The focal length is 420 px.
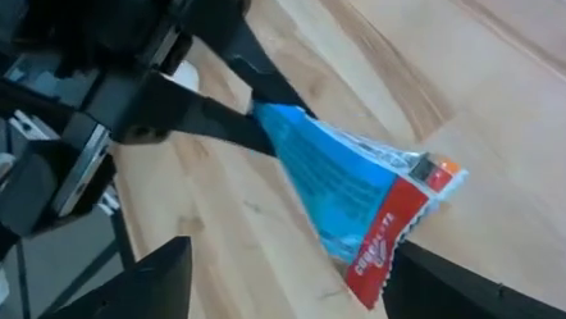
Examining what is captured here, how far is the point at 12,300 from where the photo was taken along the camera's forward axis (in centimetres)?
214.6

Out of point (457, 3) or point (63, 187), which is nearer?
point (63, 187)

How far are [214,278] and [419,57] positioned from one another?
0.790ft

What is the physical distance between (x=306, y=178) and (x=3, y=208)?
0.366 ft

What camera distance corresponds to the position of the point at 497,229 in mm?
251

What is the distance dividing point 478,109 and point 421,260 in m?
0.221

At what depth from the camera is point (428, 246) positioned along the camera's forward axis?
269mm

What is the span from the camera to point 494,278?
9.58 inches

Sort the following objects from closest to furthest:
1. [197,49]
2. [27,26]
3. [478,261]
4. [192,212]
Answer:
[27,26], [478,261], [192,212], [197,49]

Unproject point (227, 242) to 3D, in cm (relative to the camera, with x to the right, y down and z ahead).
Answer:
(-4.9, 7.3, 36.0)

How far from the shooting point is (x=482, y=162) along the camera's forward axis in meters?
0.268

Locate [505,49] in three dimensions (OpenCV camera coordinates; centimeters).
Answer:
(14.2, -7.0, 28.4)

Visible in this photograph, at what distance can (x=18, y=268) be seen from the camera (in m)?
2.212

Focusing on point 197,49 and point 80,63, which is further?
point 197,49

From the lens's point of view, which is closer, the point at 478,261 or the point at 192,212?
the point at 478,261

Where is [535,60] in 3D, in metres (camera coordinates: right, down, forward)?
(0.155, -0.060, 0.271)

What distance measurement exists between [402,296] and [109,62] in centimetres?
12.5

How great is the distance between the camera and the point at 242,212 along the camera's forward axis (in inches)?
14.24

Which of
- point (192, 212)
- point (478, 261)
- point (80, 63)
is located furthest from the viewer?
point (192, 212)

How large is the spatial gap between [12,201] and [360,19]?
0.296 m

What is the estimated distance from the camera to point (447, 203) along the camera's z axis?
272 mm

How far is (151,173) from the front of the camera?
1.474 feet
